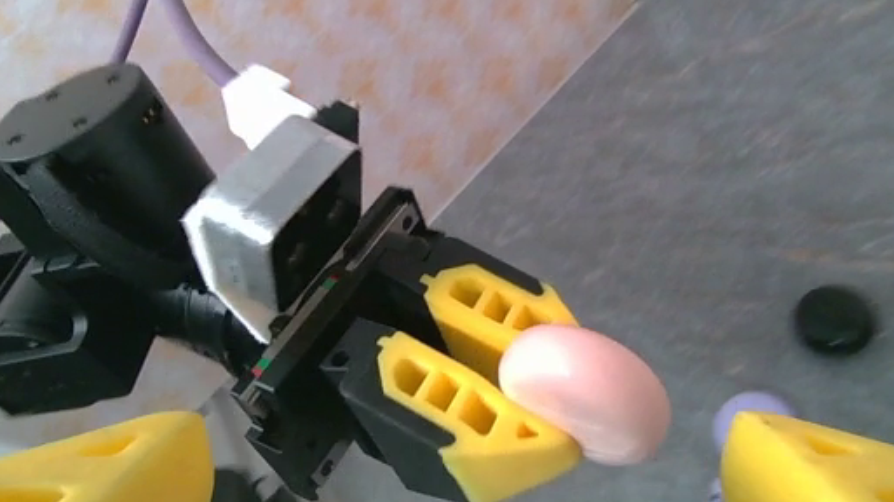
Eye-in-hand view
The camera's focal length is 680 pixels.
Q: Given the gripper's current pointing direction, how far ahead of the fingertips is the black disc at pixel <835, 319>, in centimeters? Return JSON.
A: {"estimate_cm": 28.2}
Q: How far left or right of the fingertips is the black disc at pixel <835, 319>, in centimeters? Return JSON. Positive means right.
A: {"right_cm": 23.6}
